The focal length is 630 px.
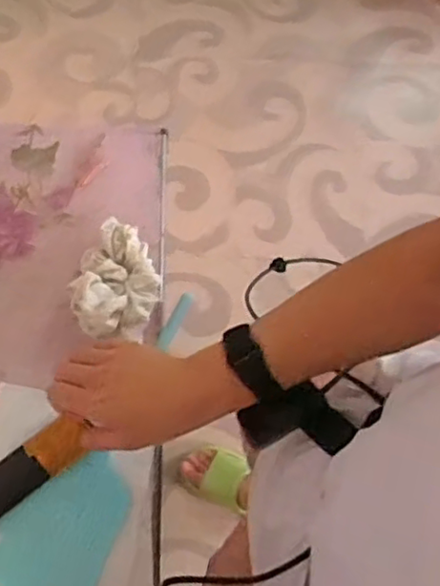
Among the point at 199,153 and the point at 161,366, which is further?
the point at 199,153

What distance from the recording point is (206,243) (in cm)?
150.9

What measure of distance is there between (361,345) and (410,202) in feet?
4.04

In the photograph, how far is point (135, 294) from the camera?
1.940 ft

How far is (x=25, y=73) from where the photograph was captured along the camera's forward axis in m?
1.56

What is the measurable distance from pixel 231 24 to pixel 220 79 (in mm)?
177

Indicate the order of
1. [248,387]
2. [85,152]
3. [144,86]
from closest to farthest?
[248,387] → [85,152] → [144,86]

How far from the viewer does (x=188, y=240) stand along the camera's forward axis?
149.9cm

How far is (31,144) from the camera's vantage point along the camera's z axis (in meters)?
0.65

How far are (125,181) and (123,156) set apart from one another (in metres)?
0.03

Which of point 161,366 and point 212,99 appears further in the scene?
point 212,99

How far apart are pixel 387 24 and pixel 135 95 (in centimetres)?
76.1

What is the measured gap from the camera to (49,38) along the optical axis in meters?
1.55

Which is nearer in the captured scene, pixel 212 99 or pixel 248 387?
pixel 248 387

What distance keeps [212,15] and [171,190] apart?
0.55m

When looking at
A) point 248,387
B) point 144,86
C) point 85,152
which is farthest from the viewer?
point 144,86

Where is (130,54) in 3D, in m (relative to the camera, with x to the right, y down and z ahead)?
(-0.239, -0.637, 1.590)

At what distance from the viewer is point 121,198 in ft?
2.11

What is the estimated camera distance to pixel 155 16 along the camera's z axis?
1639 millimetres

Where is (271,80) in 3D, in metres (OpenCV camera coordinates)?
(0.137, -0.586, 1.682)

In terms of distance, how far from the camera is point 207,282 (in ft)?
4.86

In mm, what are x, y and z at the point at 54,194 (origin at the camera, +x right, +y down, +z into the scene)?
(-177, -108, 646)

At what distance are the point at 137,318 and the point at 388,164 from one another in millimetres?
1243
